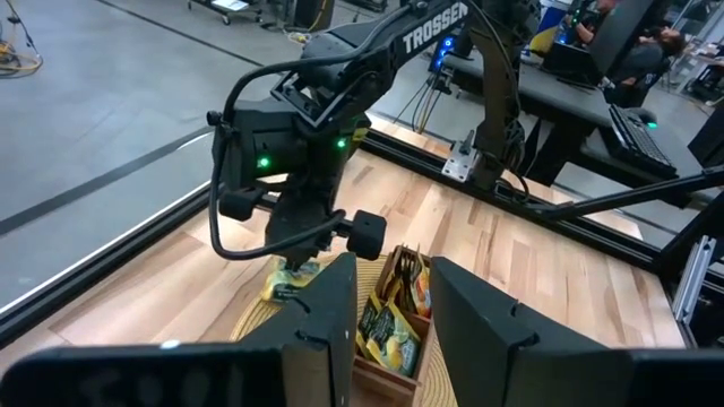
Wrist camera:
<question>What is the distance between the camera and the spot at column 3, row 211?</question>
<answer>148.7 cm</answer>
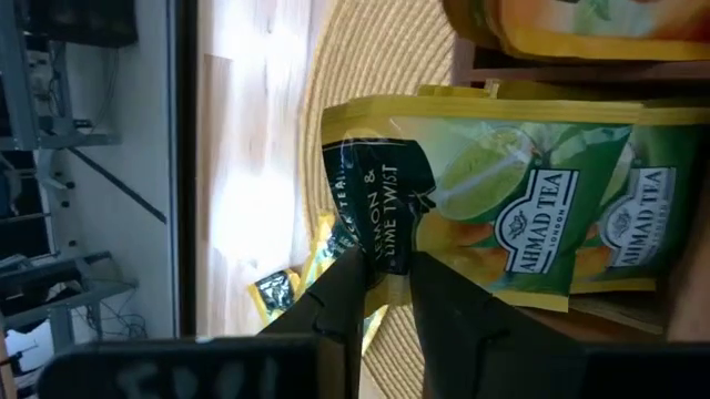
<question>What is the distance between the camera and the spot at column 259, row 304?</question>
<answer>30.5 cm</answer>
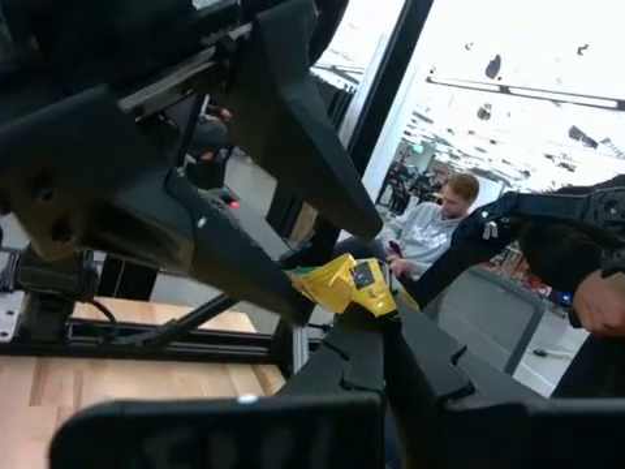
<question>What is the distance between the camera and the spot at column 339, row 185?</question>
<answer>13.9 cm</answer>
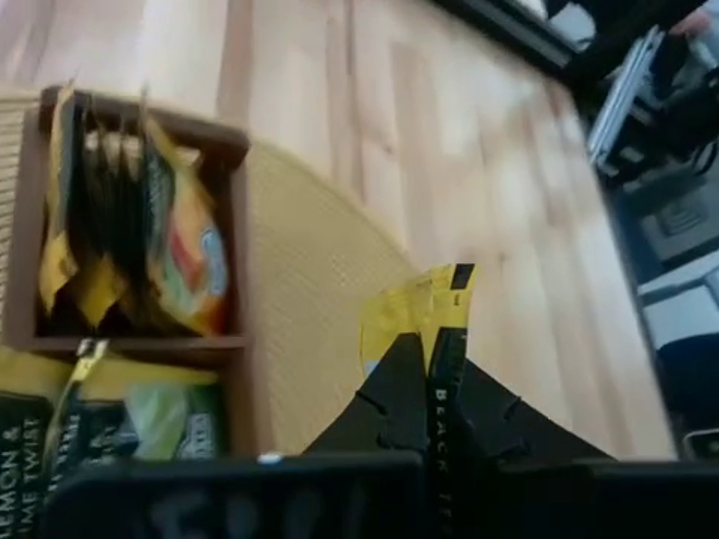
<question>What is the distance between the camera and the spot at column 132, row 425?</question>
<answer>13.9 cm</answer>
